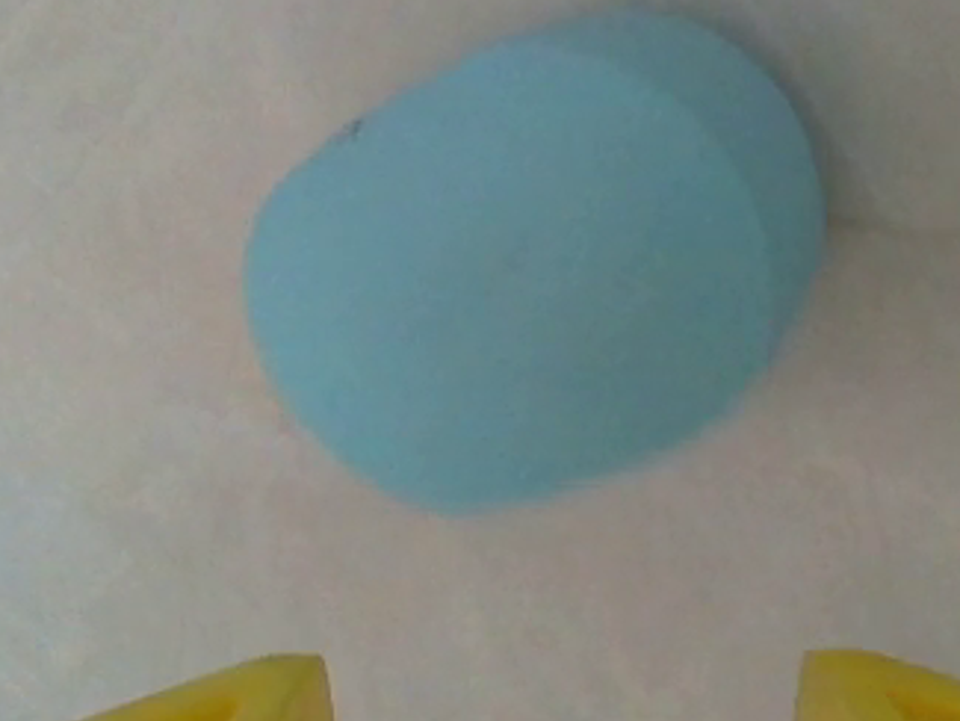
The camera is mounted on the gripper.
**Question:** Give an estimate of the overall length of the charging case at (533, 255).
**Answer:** roughly 5.9 cm

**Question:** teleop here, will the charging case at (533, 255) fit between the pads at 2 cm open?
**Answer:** no

